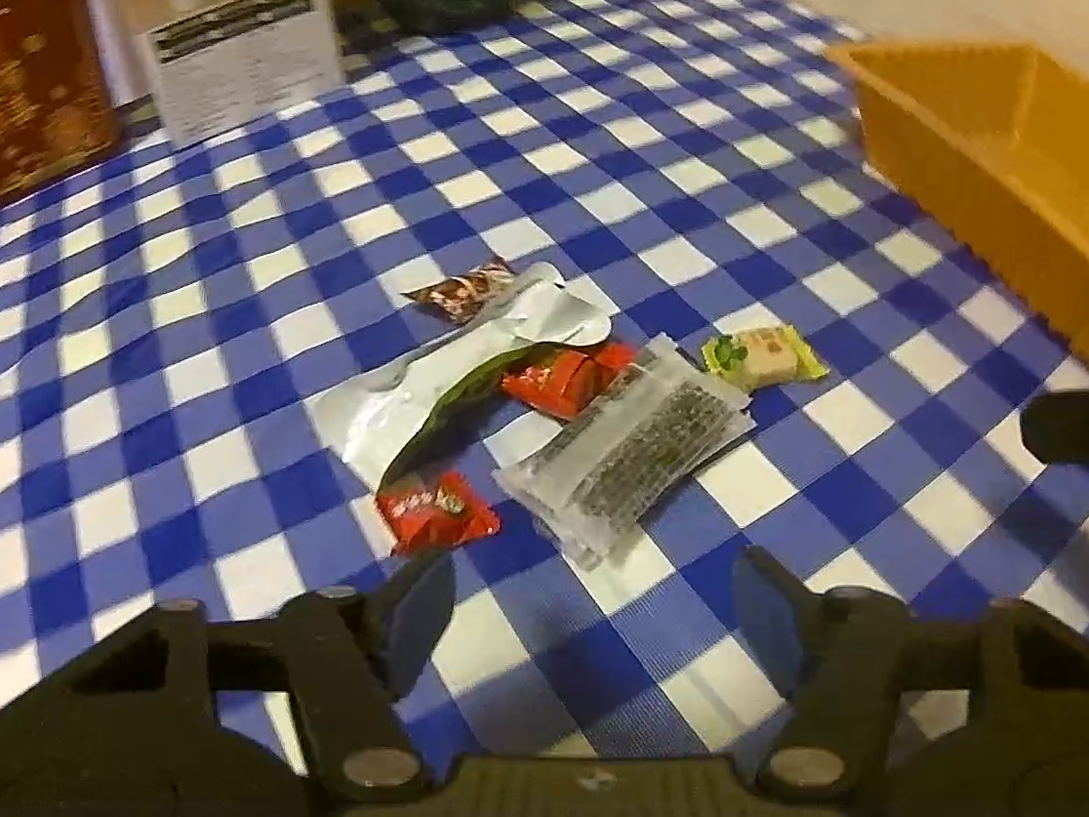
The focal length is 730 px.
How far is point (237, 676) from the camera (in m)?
0.082
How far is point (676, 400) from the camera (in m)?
0.253
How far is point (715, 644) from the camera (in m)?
0.214
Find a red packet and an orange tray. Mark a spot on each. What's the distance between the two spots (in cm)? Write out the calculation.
Red packet: at (443, 514), depth ≈ 23.1 cm
Orange tray: at (995, 136), depth ≈ 43.9 cm
Difference in the image plane ≈ 39.9 cm
Depth difference = 43.9 - 23.1 = 20.8 cm
Total distance = √(difference in the image plane² + depth difference²) = √(39.9² + 20.8²) = 45.0 cm
